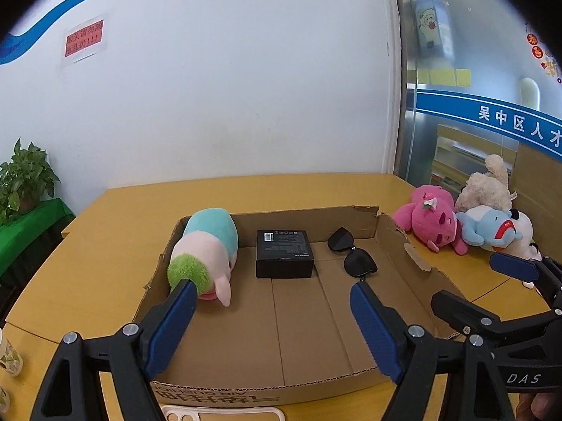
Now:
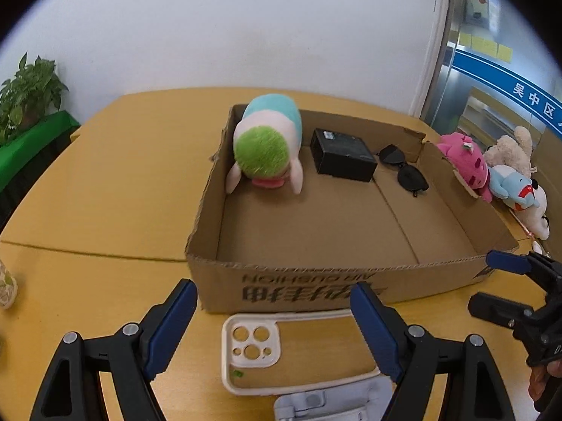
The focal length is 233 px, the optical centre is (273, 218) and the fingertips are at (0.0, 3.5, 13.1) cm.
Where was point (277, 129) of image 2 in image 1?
[198, 255]
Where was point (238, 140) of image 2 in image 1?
[169, 267]
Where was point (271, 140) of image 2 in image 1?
[189, 269]
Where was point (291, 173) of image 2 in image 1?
[216, 290]
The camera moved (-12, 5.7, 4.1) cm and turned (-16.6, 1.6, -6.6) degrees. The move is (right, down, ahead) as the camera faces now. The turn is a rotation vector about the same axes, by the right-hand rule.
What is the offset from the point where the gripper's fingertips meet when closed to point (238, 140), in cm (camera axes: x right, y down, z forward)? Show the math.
In image 1: (169, 267)
Lens distortion: too large to triangulate
Estimated depth: about 26.4 cm
Right of the camera: about -4.1 cm
Down from the camera: about -9.2 cm
Offset = (right, down, depth) - fingertips = (-4.1, -9.2, 26.4) - (0.0, 3.5, 13.1) = (-4.1, -12.7, 13.3) cm
Would the fingertips close on that exact spot? no
